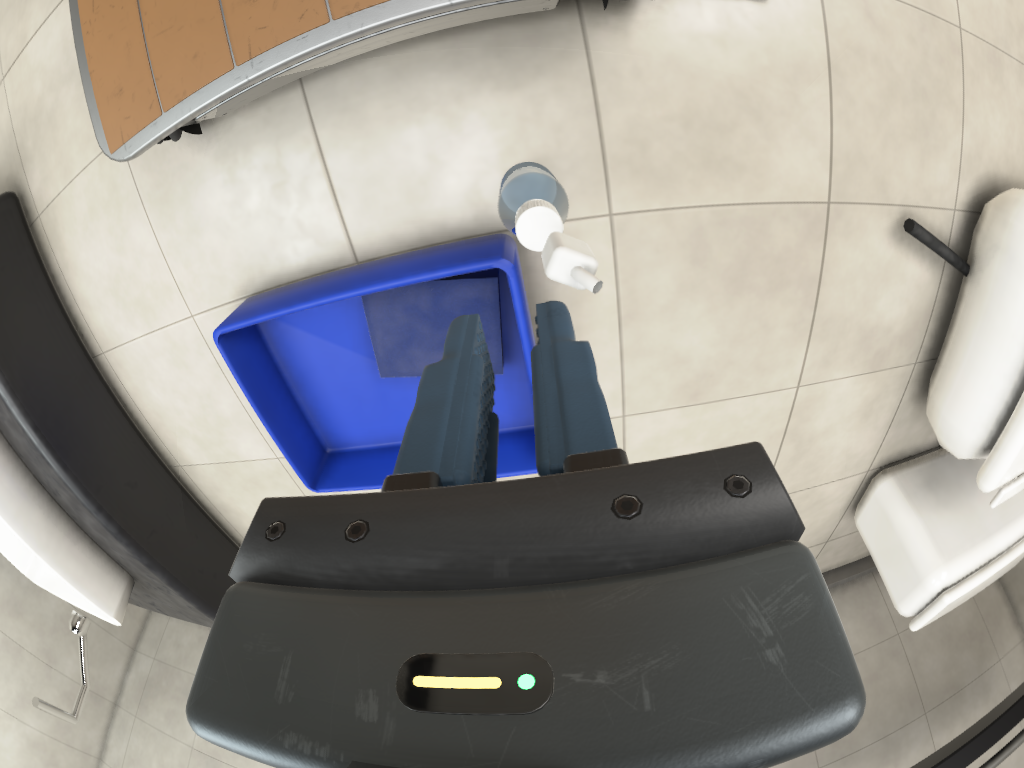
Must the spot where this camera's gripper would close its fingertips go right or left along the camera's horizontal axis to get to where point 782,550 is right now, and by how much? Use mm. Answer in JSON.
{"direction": "right", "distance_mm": 36}

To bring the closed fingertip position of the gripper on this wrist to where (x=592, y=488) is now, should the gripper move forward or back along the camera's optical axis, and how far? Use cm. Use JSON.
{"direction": "back", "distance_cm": 8.9}

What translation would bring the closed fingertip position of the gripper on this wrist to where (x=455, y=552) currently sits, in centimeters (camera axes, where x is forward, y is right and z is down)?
(-9.4, -0.9, 4.0)

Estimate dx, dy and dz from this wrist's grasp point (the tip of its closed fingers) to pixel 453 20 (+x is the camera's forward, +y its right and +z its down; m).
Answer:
(0.102, -0.048, -0.276)

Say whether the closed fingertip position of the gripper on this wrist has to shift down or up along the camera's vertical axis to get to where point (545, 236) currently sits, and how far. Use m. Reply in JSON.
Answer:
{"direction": "up", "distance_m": 0.083}

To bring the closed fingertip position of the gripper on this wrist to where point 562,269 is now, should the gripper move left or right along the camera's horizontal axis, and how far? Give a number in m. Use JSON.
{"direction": "right", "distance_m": 0.025}

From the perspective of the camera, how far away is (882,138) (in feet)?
1.12

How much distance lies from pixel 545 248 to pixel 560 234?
0.039 feet

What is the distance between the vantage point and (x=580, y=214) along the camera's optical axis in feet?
1.46

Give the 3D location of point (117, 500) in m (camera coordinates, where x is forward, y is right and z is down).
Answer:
(0.558, -0.762, 0.225)

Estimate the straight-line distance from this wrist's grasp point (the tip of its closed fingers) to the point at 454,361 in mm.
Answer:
38

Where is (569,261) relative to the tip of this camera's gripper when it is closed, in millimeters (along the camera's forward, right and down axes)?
(60, 29, -48)

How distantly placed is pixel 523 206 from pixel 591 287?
0.11 metres

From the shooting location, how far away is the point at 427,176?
1.376ft

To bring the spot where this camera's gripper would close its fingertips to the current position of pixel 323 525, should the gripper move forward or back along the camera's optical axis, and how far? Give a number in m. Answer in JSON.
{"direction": "back", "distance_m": 0.086}

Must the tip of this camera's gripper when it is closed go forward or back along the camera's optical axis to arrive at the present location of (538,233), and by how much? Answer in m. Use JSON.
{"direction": "forward", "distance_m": 0.120}

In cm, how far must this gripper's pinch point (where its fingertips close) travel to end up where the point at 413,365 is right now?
39.4

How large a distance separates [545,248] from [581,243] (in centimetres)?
2.1

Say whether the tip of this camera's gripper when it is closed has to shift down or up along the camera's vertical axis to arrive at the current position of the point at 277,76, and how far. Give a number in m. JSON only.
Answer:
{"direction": "up", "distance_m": 0.241}

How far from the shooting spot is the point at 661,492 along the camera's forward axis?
61mm
